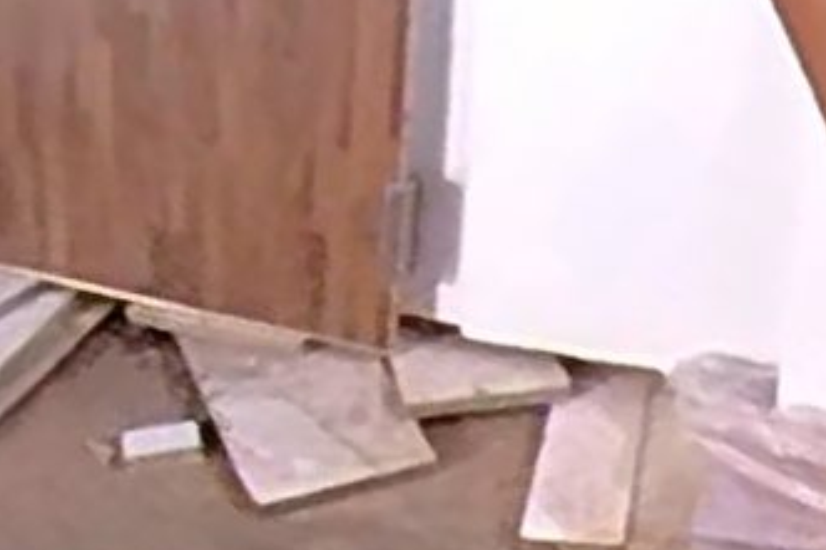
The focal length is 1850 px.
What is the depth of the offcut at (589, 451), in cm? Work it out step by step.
Edges: (607, 373), (571, 549)
Actual span: about 17.7 cm
Span in the image = sqrt((607 - 571)^2 + (549 - 373)^2) = 180 px
Distance from the camera = focal length * actual span / span in the image = 1850 * 17.7 / 180 = 181.9 cm
